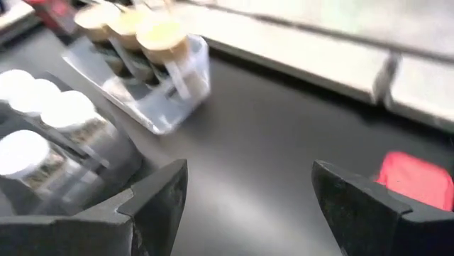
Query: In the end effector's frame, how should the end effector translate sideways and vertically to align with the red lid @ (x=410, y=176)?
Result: right by 14.0 cm; down by 4.8 cm
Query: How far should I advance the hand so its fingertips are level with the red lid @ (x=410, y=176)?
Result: about 7.1 cm
